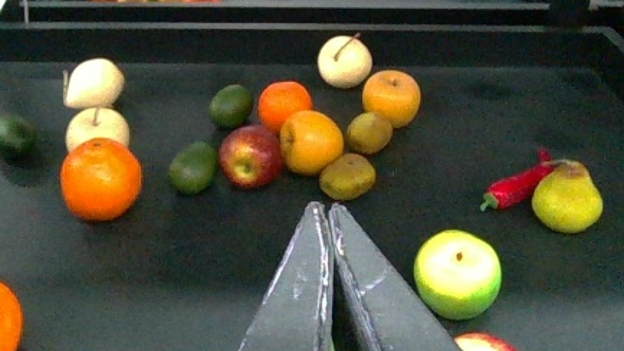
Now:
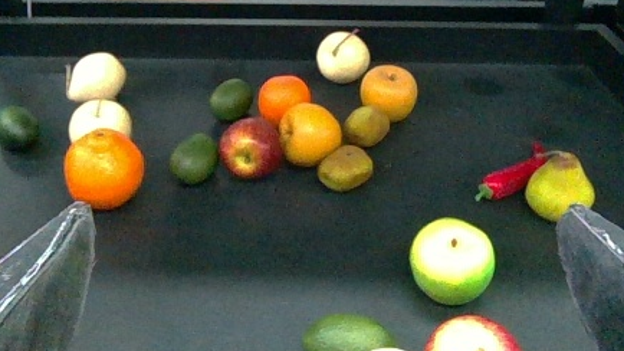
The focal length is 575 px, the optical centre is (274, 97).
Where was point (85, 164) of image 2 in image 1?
[82, 175]
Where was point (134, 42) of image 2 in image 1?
[132, 47]
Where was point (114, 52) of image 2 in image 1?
[112, 58]
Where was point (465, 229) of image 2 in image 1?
[470, 242]
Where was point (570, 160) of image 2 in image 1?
[577, 169]
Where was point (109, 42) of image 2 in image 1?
[108, 47]
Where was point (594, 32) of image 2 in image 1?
[600, 35]
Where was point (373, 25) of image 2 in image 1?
[375, 28]
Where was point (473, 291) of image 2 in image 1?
[479, 306]
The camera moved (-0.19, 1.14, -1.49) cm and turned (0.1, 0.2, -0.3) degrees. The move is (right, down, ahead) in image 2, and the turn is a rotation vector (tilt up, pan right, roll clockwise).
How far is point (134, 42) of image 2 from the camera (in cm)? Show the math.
In image 1: (132, 47)
Lens distortion: small
Without the rotation = (132, 47) rotated by (-0.1, -0.2, 0.3) degrees = (130, 47)
Parallax in y = 47 - 42 = 5 px, too small to triangulate
Depth: about 104.0 cm
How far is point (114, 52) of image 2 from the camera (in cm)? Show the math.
In image 1: (112, 58)
Lens distortion: small
Without the rotation = (112, 58) rotated by (-0.1, -0.2, 0.3) degrees = (110, 58)
Parallax in y = 58 - 52 = 6 px, too small to triangulate
Depth: about 104.8 cm
